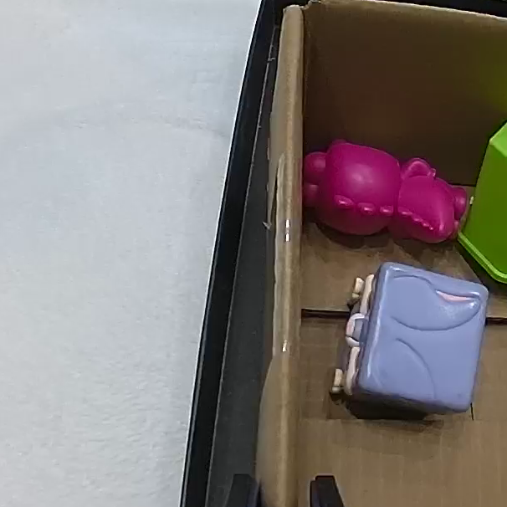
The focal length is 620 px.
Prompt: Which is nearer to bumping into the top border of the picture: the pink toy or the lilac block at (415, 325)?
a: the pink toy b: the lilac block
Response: a

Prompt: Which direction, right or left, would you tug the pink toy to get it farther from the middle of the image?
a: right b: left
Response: a

